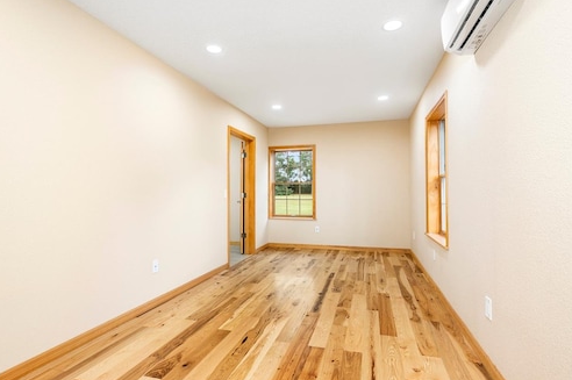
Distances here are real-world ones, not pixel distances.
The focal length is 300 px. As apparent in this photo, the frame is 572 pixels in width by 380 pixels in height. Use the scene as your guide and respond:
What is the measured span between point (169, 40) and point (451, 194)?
2.81 m

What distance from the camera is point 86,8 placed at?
2.16 metres

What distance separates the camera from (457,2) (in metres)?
1.72

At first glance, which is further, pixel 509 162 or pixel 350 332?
pixel 350 332

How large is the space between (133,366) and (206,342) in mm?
484

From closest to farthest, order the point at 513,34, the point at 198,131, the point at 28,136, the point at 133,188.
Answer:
the point at 513,34 → the point at 28,136 → the point at 133,188 → the point at 198,131

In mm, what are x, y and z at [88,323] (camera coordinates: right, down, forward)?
(-1453, 981, 2238)

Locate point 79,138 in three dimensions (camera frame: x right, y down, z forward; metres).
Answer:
(-1.49, -0.37, 2.17)

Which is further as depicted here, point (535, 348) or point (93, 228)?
point (93, 228)

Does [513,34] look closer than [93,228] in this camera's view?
Yes

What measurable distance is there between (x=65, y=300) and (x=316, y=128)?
4.87 meters

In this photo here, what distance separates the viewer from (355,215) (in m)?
5.80

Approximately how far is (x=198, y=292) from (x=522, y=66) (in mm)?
3314

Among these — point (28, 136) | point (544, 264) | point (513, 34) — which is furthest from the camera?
point (28, 136)

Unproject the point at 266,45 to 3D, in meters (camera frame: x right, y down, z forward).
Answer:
(-0.18, -1.31, 2.71)

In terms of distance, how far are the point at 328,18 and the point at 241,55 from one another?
98 cm

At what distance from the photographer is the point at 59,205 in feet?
6.65

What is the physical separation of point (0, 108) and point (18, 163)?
32 centimetres

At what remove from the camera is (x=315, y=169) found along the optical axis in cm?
600

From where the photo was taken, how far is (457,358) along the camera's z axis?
197 centimetres

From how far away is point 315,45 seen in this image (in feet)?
8.90

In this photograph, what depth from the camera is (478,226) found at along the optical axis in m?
2.04

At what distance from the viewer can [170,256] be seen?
3.18 meters
